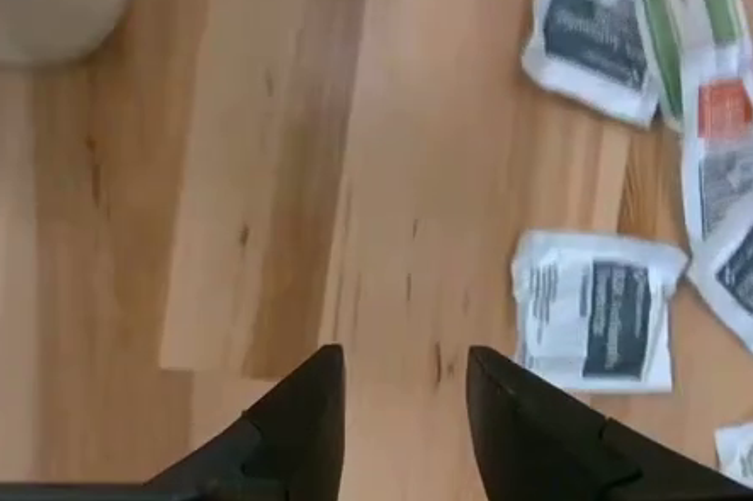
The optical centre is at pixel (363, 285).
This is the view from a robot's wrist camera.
1. Compute the offset of the packet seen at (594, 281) from the fingertips (where they meet when closed) in the camera frame, x forward, y left, z up, in cm.
[5.8, -6.1, 2.0]
